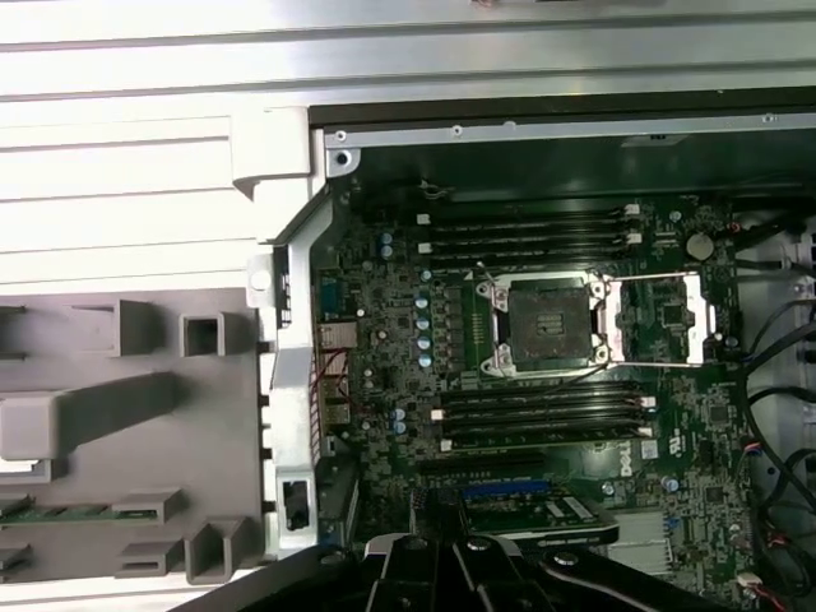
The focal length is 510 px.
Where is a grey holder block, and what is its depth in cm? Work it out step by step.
Location: (217, 551)
Edges: (185, 553), (257, 549)
Size in the image = √((257 − 185)² + (553 − 549)²) = 72 px
Actual size ≈ 5.2 cm
Depth = focal length × actual size ÷ size in the image = 510 × 5.2 ÷ 72 = 36.8 cm
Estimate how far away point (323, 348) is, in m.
0.331
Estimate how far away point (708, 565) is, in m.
0.363
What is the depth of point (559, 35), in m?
0.394
